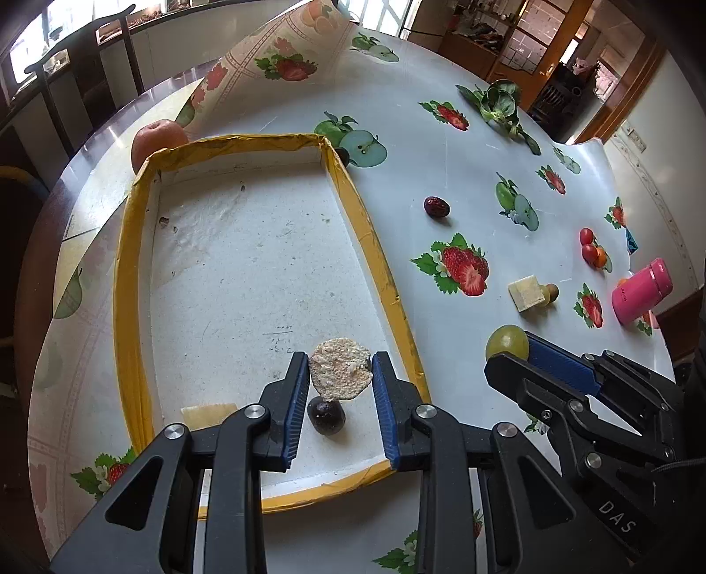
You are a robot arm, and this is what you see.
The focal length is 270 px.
[request] For this image, determine the depth of pixel (x=203, y=458).
A: 0.127 m
B: 0.255 m
C: 0.031 m
D: 0.063 m
[reply] D
[request] what is distance of pixel (x=159, y=344) to the camera
A: 0.536 m
B: 0.174 m
C: 0.305 m
D: 0.099 m
[reply] B
[request] From where this photo was taken, how far away is pixel (x=555, y=361)?
A: 0.105 m
B: 0.062 m
C: 0.177 m
D: 0.037 m
[reply] A
[request] How far does the camera sit from pixel (x=545, y=217)?
A: 0.329 m
B: 0.626 m
[reply] A
